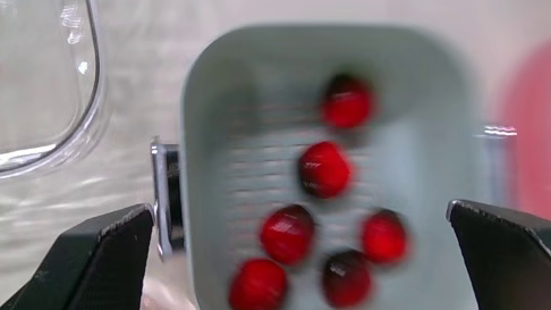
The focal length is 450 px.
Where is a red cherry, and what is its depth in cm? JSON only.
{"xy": [259, 287], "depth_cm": 21.7}
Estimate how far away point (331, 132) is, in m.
0.242
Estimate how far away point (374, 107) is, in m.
0.239
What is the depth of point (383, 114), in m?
0.245
